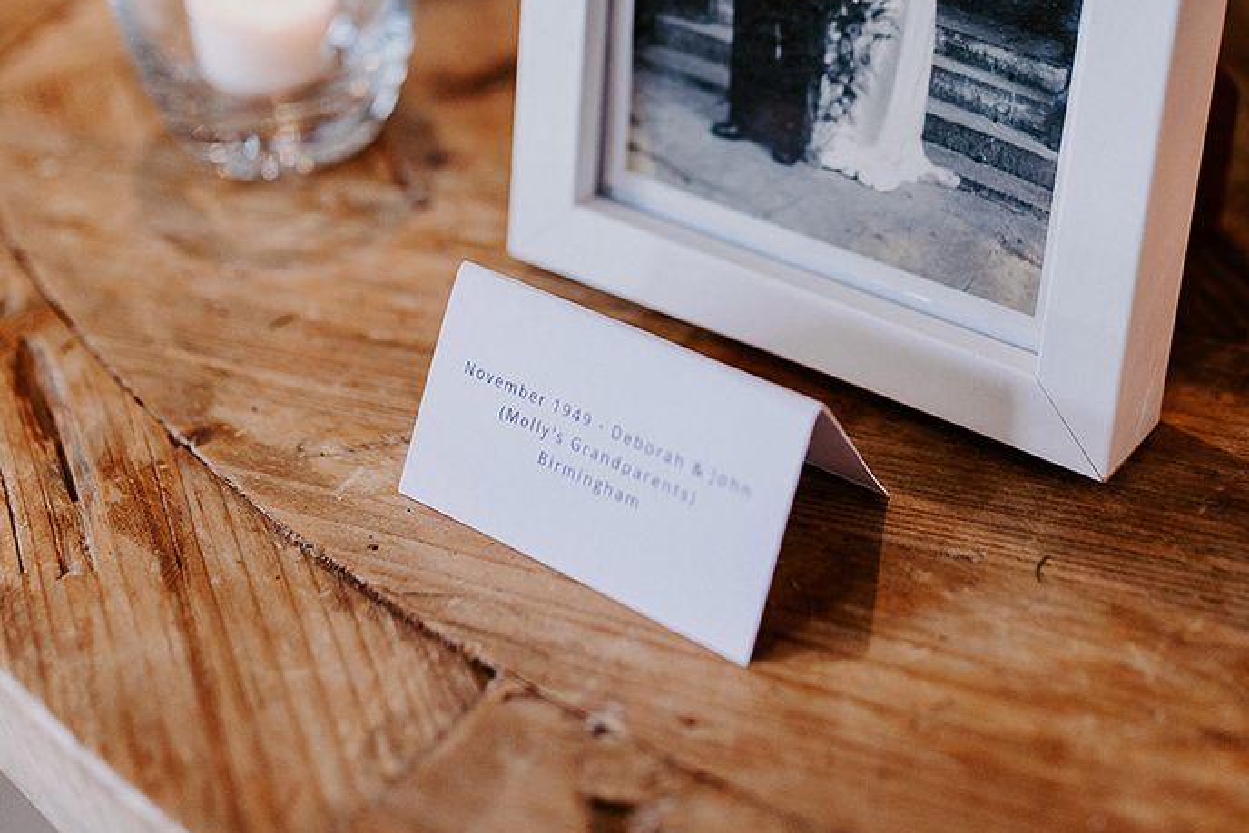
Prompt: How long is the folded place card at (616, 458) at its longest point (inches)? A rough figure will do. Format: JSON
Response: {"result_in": 3}

